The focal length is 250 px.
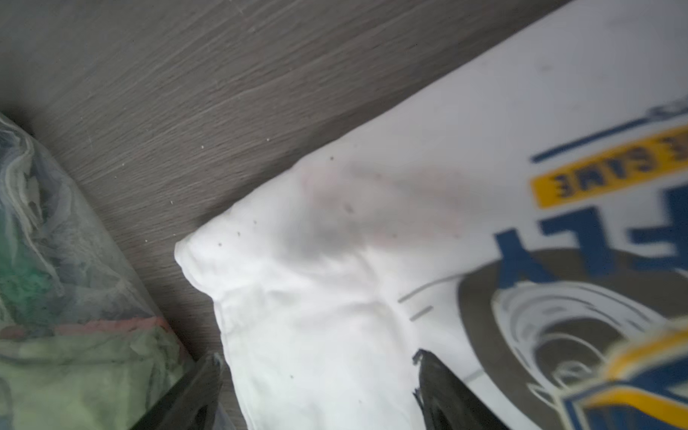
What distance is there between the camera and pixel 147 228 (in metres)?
0.192

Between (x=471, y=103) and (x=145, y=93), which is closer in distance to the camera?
(x=471, y=103)

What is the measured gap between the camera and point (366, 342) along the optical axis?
5.45 inches

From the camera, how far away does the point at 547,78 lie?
10.7cm

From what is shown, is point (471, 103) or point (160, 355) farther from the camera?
point (160, 355)

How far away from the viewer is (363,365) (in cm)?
14.0

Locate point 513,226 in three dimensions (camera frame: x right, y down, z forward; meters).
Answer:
(0.076, 0.005, 0.119)

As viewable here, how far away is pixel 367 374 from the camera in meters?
0.141

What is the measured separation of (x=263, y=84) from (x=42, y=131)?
250 millimetres

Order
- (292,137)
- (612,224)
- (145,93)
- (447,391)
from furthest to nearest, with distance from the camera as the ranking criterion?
(145,93)
(292,137)
(612,224)
(447,391)

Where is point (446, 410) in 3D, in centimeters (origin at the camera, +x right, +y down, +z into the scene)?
(3.3, 5.9, 8.2)

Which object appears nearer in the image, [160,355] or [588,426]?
[588,426]

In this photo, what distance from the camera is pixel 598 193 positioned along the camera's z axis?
0.355 ft

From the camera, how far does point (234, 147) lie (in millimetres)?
158

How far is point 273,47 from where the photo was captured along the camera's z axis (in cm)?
14.4

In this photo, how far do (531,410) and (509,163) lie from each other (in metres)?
0.109

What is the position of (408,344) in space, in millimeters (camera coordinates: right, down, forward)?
(34, 64, 135)

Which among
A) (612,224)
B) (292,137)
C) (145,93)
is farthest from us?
(145,93)

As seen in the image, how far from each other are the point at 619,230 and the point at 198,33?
0.785ft

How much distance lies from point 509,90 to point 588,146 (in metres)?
0.036

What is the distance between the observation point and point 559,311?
11.7 centimetres

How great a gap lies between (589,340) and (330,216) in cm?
12.6

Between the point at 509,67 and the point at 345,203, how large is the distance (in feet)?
0.293
